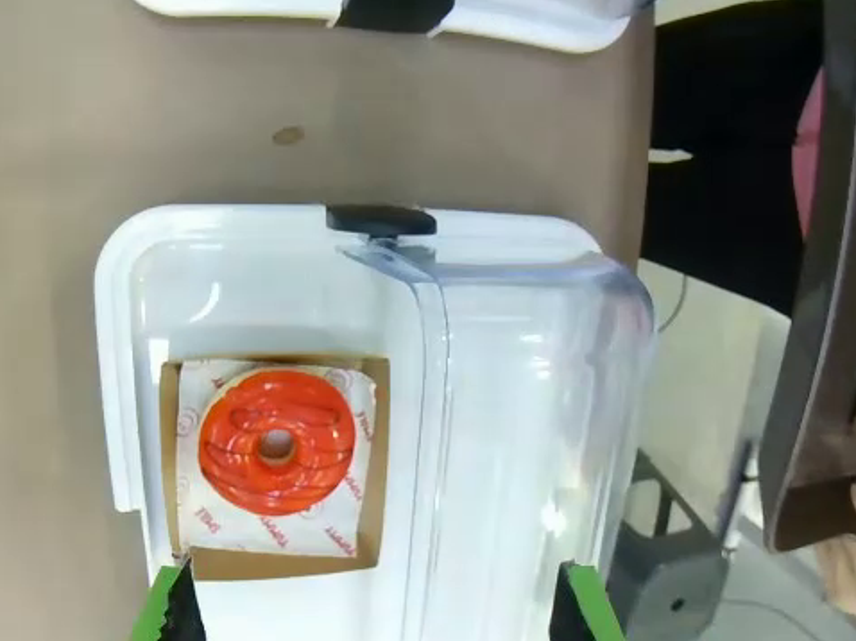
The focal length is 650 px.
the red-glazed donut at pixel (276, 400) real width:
9 cm.
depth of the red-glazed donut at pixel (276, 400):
36 cm.
